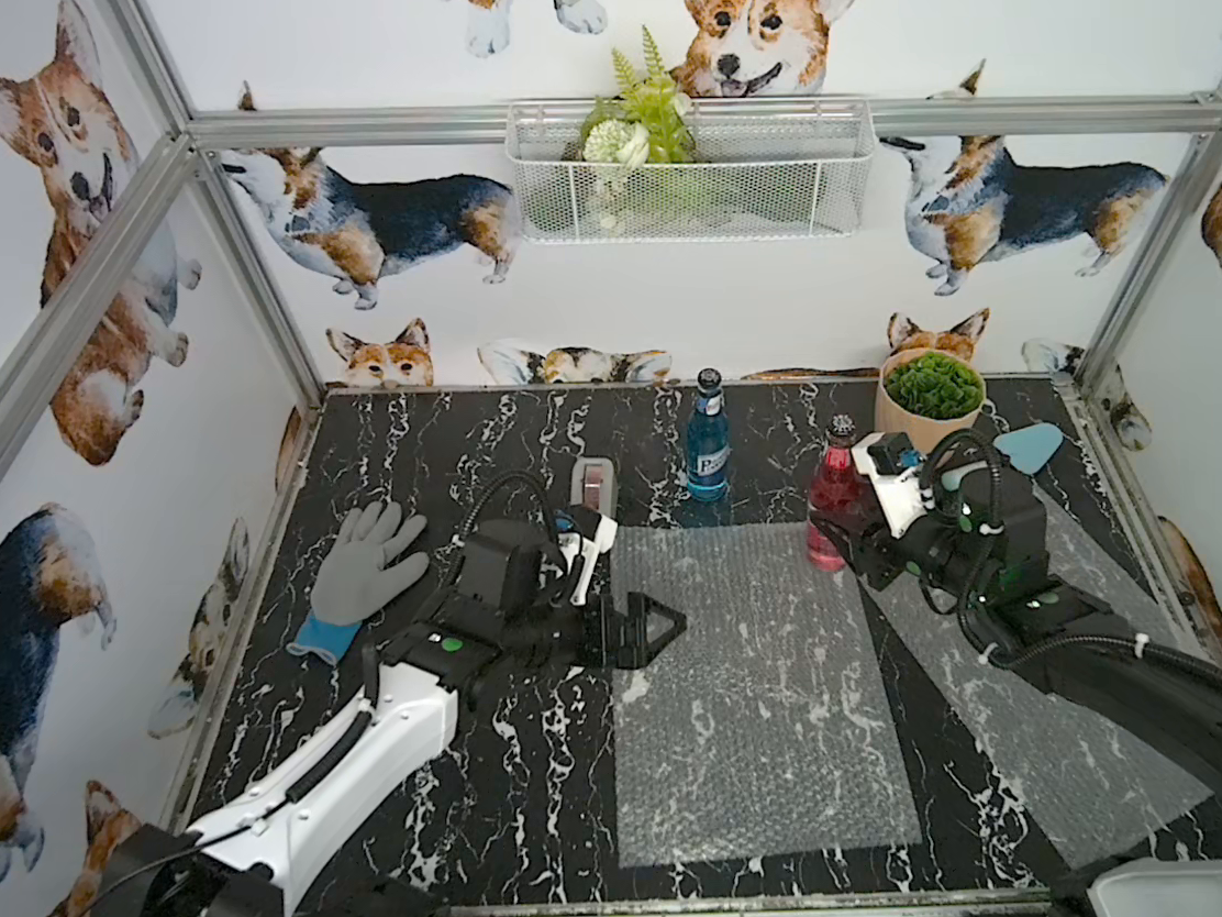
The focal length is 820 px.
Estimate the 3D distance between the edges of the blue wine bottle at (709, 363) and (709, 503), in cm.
21.2
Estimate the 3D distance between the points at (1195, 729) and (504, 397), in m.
0.958
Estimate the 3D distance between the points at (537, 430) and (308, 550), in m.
0.342
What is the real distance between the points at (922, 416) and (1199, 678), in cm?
55.6
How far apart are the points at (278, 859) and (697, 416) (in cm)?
66.0
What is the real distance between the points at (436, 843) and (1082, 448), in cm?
97.4
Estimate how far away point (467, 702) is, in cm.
60.1
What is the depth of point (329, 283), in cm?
113.2
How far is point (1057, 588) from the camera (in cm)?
67.6
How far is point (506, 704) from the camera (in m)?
0.922
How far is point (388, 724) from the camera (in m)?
0.539
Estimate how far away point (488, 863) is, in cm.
81.8
